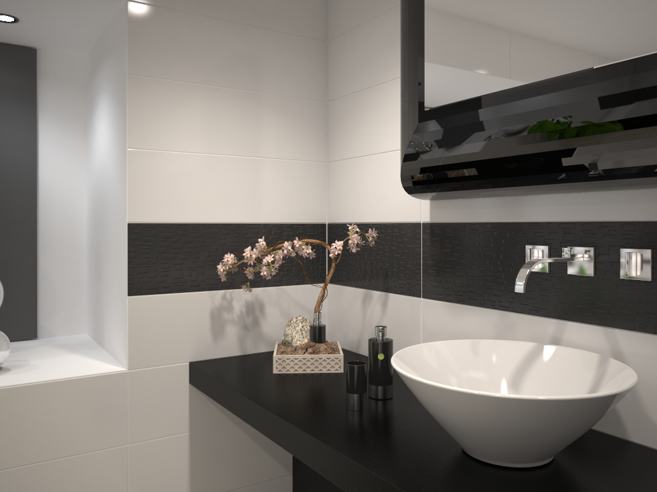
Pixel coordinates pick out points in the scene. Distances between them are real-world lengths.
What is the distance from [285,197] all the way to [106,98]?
34.7 inches

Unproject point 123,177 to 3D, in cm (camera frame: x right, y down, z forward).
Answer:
(-79, -19, 219)

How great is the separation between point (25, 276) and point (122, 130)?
1001 mm

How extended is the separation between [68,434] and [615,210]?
6.34 ft

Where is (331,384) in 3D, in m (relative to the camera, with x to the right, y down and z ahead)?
(0.01, 0.54, 1.95)

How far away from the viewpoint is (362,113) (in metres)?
2.40

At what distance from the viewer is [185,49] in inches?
89.2

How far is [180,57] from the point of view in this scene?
225 cm

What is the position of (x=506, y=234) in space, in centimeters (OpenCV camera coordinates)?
(55, 2, 177)

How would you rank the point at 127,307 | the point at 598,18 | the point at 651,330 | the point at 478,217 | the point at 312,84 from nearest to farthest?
1. the point at 598,18
2. the point at 651,330
3. the point at 478,217
4. the point at 127,307
5. the point at 312,84

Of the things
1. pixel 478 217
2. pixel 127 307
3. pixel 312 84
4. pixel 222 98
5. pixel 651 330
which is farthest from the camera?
pixel 312 84

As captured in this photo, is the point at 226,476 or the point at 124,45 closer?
the point at 124,45

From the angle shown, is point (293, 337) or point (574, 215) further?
point (293, 337)

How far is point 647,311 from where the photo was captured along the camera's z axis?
1403 mm

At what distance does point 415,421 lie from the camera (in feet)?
5.21

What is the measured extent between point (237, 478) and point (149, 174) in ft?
4.31

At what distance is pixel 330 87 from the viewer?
261 centimetres

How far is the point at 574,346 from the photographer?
1.57 meters

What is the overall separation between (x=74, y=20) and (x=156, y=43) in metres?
0.44

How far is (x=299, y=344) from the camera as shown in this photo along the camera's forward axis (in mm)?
2209

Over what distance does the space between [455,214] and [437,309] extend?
1.14 feet

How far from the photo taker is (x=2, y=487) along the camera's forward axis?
1926 millimetres
